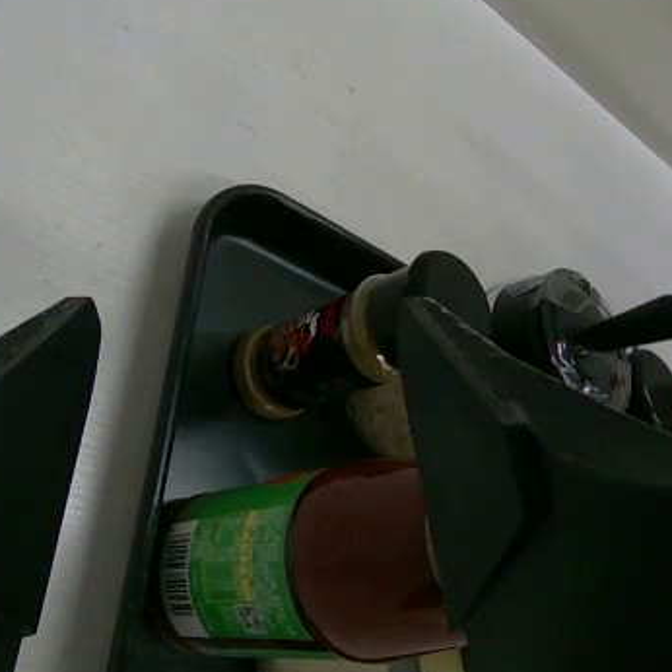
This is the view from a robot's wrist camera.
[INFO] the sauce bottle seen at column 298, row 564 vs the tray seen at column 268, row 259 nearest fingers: sauce bottle
